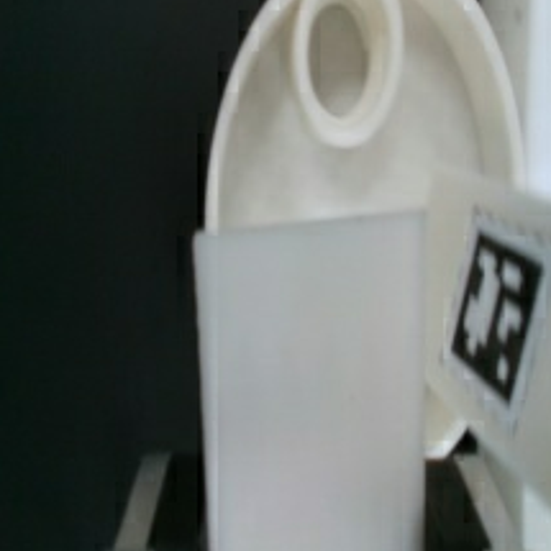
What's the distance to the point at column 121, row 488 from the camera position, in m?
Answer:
0.164 meters
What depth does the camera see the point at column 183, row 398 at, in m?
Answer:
0.161 meters
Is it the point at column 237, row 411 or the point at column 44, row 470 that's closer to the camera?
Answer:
the point at column 237, row 411
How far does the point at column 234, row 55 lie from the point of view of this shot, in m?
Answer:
0.149 meters
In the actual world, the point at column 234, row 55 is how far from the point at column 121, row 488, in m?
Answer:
0.105 meters
